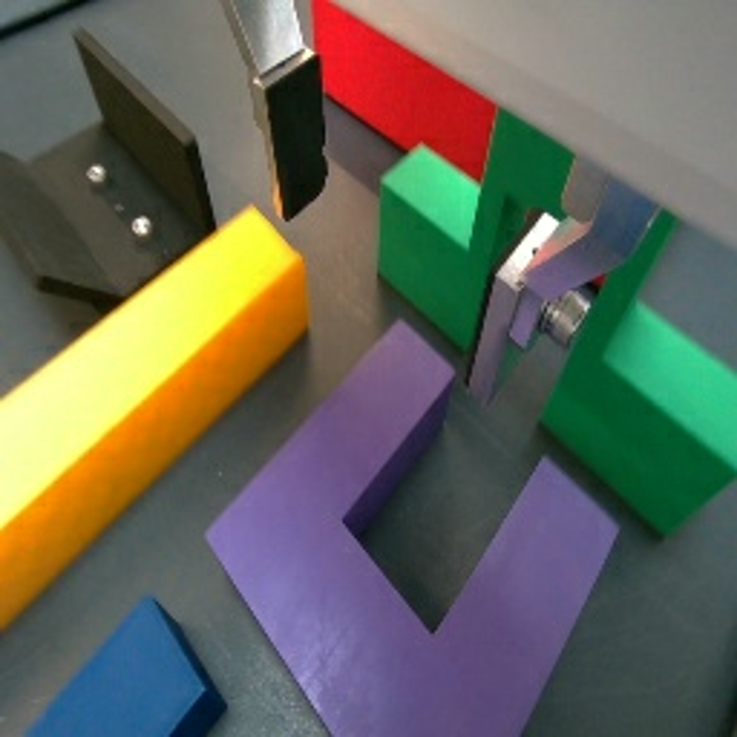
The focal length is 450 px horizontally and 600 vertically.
The estimated depth of point [24, 194] from the camera is 237 mm.
From the lens, point [421, 110] is about 265 mm away.
Looking through the camera, point [686, 358] is about 165 mm away.
The distance between the lens and point [487, 223] is 175 mm.
Along the camera's viewing axis, point [38, 548] is 158 mm out.
